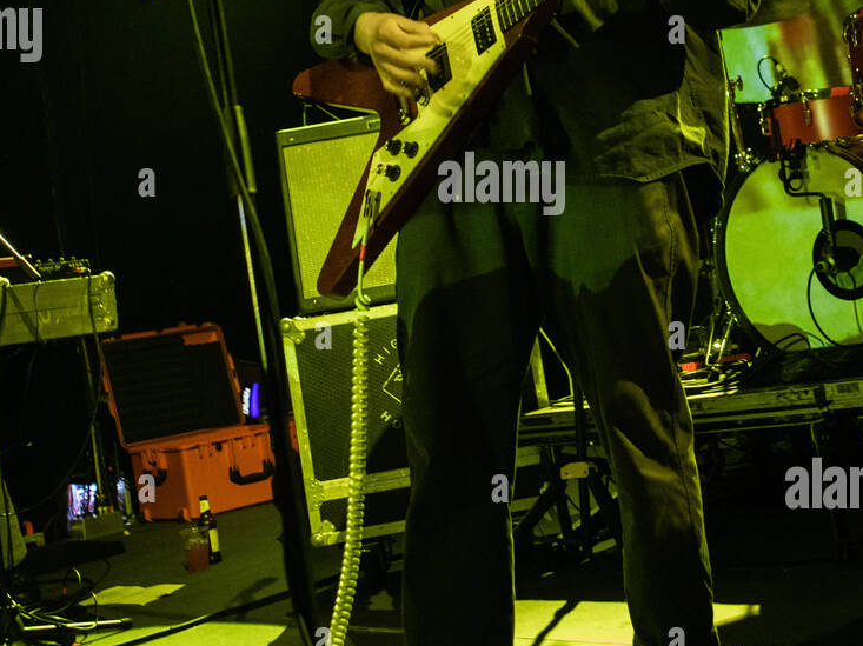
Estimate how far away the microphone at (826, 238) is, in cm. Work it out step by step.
Edges: (822, 194), (822, 282)
Physical size across the view ≈ 37.0 cm
Size in pixels = 282 - 194 = 88 px
Focal length ≈ 1120 px
Depth = focal length · physical size / size in pixels = 1120 · 37.0 / 88 = 470.9 cm
